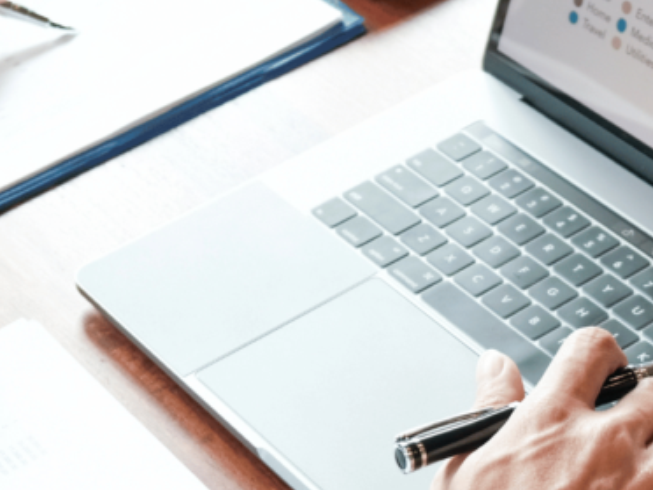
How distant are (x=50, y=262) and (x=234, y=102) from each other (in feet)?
0.65

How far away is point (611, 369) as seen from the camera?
2.63 feet

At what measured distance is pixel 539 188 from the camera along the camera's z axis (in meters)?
0.96

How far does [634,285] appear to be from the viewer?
2.94 feet

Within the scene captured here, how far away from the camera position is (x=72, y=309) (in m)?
0.91

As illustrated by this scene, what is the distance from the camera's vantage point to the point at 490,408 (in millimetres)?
791

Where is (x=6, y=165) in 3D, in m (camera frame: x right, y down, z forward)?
(-0.22, -0.05, 1.01)

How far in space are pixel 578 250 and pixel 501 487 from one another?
22 cm

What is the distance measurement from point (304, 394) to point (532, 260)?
6.8 inches

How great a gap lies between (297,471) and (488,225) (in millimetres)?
226

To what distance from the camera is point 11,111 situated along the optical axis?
3.47 ft

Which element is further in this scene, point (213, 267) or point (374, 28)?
point (374, 28)

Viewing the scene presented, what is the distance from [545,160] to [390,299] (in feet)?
0.53

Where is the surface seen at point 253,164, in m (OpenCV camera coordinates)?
(-0.05, -0.05, 1.01)

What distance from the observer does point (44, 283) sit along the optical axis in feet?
3.06

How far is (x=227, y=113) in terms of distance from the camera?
1058 mm

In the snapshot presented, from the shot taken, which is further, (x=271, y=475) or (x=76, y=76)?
(x=76, y=76)

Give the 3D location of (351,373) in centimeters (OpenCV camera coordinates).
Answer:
(1, 7, 85)

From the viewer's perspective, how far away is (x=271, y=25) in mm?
1124

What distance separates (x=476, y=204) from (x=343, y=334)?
0.46 feet
